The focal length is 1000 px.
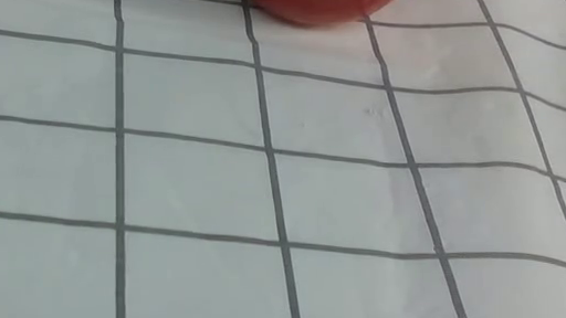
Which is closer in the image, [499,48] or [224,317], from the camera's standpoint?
[224,317]

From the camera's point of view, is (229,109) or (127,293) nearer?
(127,293)

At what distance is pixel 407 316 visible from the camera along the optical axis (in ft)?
0.870

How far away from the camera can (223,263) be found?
10.14 inches

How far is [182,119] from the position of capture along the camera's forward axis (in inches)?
11.62

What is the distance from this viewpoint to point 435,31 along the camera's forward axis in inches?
14.86

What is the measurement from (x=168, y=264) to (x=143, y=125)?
2.09 inches

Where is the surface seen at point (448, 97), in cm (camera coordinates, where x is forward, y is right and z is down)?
(34.7, 5.5, -2.0)

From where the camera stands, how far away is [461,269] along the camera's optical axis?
28.5cm

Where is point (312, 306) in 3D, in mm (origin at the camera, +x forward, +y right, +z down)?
(256, 8, 38)

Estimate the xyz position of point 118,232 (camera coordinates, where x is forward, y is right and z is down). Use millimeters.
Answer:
(254, -42, 19)

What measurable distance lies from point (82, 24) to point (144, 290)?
11.0 centimetres

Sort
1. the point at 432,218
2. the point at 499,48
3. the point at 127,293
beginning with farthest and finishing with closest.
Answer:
the point at 499,48 → the point at 432,218 → the point at 127,293

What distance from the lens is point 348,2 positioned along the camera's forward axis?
326 millimetres

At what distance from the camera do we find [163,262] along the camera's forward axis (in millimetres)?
252

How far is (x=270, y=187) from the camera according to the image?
28.5 cm

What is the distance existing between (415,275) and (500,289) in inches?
0.98

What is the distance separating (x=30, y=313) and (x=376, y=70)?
0.538 ft

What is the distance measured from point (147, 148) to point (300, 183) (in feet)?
0.148

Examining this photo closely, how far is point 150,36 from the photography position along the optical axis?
1.056 feet

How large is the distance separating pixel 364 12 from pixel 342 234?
0.300ft

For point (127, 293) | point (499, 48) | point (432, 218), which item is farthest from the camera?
point (499, 48)
